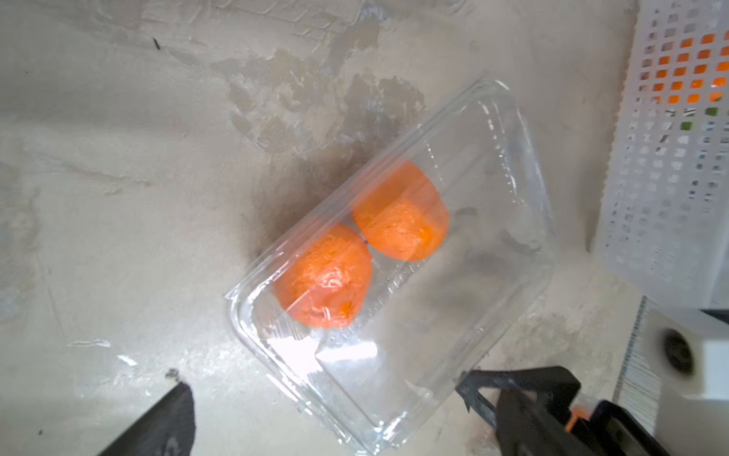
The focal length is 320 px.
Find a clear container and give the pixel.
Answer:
[474,295]

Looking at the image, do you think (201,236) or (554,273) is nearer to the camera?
(201,236)

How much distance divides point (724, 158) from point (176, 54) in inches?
15.52

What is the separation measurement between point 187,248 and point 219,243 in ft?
0.05

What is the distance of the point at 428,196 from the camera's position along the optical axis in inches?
8.77

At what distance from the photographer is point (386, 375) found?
0.27 metres

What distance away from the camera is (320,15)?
170 mm

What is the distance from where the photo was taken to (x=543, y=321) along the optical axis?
1.228ft

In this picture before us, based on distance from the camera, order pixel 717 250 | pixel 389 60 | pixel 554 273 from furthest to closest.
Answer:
pixel 554 273 > pixel 717 250 > pixel 389 60

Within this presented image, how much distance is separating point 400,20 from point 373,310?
184 mm

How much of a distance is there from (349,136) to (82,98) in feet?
0.43

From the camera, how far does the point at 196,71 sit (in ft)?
0.48

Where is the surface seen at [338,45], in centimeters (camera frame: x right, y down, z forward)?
(-1.6, -9.8, 17.8)

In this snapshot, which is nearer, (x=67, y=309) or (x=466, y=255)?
(x=67, y=309)

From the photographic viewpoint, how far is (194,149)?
155mm

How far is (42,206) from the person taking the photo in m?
0.13

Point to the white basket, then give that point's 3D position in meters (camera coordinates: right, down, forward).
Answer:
[696,187], at (0.281, -0.032, 0.286)

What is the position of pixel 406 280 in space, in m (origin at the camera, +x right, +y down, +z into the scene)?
(0.031, 0.038, 0.251)

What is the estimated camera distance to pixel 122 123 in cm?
13.7
